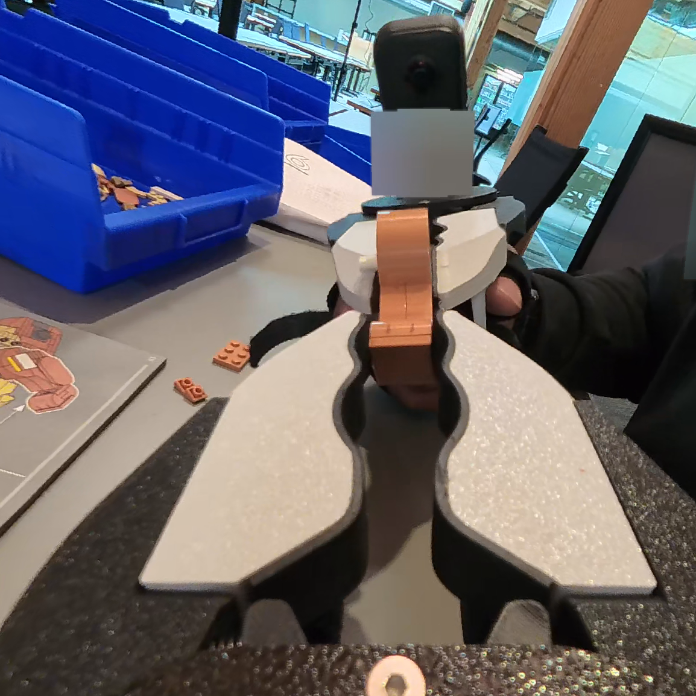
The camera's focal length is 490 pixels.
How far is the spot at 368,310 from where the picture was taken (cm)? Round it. 16 centimeters
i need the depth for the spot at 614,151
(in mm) 3816 millimeters
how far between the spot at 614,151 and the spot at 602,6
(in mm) 2924 millimeters
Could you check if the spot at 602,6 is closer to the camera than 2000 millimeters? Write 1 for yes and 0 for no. 1
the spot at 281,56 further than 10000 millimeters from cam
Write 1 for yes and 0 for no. 0
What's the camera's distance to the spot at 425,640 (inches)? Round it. 7 inches
